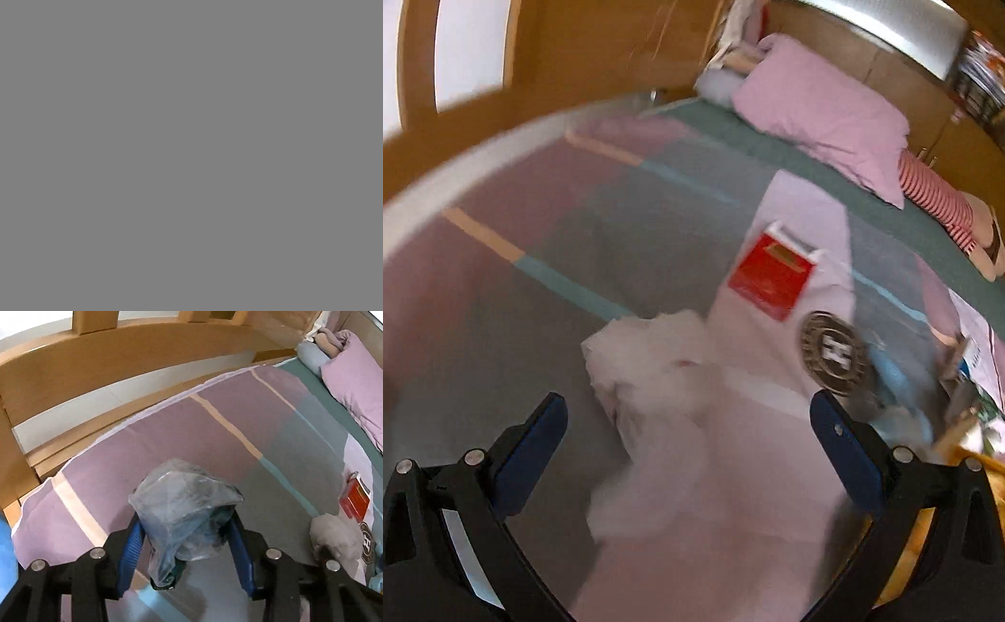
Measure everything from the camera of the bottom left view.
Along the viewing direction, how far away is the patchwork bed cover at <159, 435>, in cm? 23.3
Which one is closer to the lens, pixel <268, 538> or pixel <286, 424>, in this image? pixel <268, 538>
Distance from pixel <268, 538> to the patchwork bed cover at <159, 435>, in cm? 16.9
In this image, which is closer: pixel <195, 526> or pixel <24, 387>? pixel <195, 526>
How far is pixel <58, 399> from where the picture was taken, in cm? 17.3
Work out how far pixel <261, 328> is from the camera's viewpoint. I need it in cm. 36.8
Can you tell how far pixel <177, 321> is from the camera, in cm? 22.7
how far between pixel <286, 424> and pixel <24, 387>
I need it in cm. 38.3
